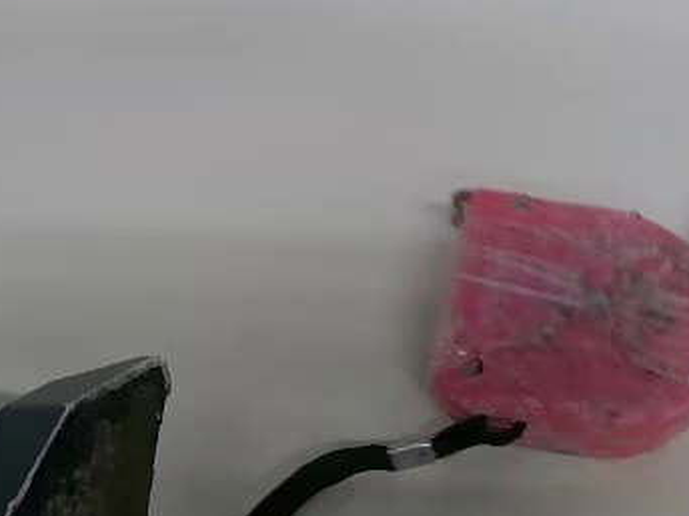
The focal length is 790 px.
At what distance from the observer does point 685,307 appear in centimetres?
16.6

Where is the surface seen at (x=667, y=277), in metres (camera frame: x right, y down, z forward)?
(0.071, 0.004, 0.172)

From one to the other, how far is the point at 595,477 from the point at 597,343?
2.7cm

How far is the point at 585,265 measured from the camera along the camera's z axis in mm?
175

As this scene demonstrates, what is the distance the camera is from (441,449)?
15.7 centimetres

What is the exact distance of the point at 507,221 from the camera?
185mm

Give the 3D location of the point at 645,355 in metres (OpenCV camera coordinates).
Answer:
(0.061, 0.020, 0.158)

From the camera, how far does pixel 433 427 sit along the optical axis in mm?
163

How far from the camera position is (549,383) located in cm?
15.4

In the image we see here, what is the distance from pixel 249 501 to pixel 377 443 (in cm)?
2.9

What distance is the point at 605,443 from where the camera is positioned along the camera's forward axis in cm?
14.9

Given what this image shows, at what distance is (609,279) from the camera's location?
0.172m

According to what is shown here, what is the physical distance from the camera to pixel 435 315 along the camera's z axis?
185 mm

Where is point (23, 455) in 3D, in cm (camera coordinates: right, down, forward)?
(-2.7, 1.7, 6.5)
